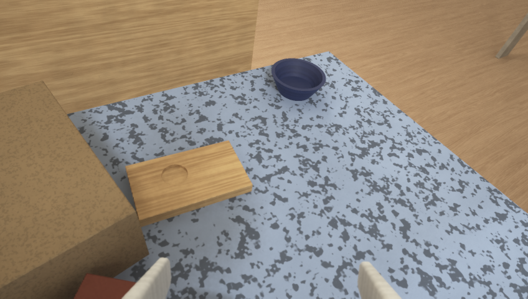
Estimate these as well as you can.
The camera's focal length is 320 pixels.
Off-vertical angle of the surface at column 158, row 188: 90 deg
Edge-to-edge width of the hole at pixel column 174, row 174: 1.0 inches
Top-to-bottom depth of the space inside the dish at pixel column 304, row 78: 0.8 inches
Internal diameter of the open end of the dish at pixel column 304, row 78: 2.6 inches
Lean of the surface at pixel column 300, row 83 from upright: 90 deg
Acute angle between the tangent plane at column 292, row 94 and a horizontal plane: 64 deg
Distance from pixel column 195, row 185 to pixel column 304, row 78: 9.5 inches
